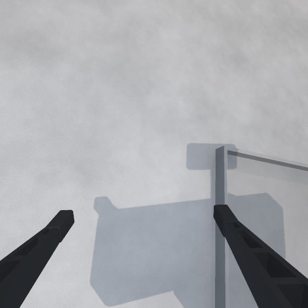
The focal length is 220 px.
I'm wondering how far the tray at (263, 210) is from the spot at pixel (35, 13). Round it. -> 30 centimeters
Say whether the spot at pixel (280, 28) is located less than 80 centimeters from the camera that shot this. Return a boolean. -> true
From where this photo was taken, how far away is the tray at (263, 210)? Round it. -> 24 centimeters
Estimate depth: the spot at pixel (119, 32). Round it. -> 23 centimeters
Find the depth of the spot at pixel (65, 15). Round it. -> 22 centimeters
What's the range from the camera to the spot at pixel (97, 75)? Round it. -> 21 centimeters
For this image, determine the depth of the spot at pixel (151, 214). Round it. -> 20 centimeters
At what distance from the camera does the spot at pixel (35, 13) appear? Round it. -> 20 centimeters
